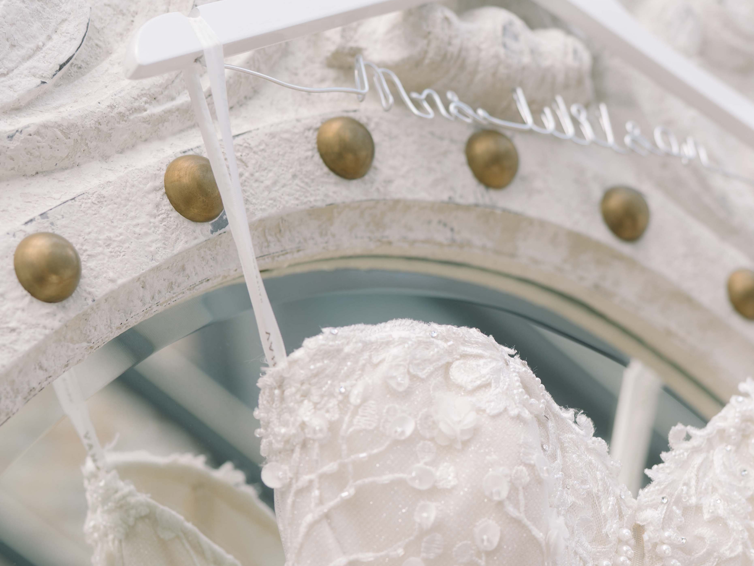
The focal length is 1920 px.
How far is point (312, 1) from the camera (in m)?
0.90
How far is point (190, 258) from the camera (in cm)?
94.0
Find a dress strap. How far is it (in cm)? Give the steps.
Pixel: (229, 180)
Edges: (192, 18), (275, 364)
Span in the image = sqrt((275 - 192)**2 + (364 - 18)**2) = 356 px
True span ~ 16.0 cm
Distance from the camera = focal length * true span / span in the image = 1920 * 16.0 / 356 = 86.3 cm
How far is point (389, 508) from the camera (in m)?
0.83
